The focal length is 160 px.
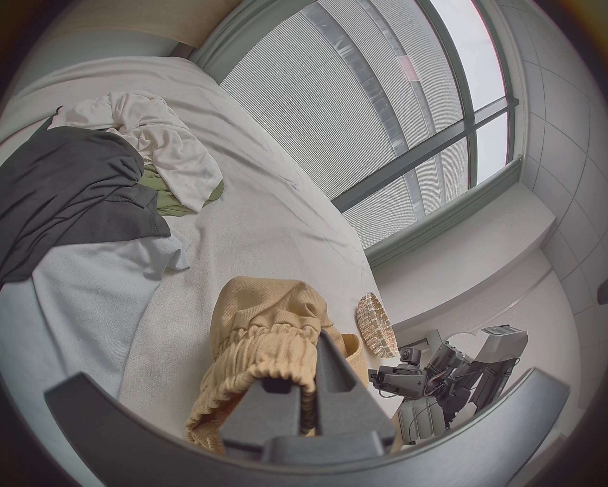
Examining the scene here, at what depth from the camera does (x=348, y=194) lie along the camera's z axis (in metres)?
1.450

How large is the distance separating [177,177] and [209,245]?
0.434ft

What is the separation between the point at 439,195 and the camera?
1417mm

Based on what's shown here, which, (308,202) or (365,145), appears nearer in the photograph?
(308,202)

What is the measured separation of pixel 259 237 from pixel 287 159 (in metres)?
0.747

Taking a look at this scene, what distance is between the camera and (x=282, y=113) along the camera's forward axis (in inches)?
36.53

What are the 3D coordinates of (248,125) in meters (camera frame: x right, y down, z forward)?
(-0.260, -0.561, 0.654)

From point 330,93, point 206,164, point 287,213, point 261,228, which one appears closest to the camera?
point 206,164

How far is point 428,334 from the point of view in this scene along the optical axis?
1627mm

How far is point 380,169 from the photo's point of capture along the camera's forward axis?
132.3 cm

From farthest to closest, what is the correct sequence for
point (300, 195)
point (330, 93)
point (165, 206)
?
point (330, 93)
point (300, 195)
point (165, 206)

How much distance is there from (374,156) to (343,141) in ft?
1.036

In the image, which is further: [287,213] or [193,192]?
[287,213]

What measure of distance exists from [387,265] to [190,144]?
225.6cm

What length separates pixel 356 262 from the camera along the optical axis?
1.008m

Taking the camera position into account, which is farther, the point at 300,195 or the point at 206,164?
the point at 300,195

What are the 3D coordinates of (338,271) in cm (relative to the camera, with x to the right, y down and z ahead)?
(15.0, 11.6, 67.0)

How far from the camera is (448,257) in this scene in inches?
60.89

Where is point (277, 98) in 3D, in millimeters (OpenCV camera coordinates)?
(-166, -947, 850)

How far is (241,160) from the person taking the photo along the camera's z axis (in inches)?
18.01

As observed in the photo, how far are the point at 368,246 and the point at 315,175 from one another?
109.3 cm

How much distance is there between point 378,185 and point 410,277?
1.217 metres

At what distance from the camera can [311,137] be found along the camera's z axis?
1079mm
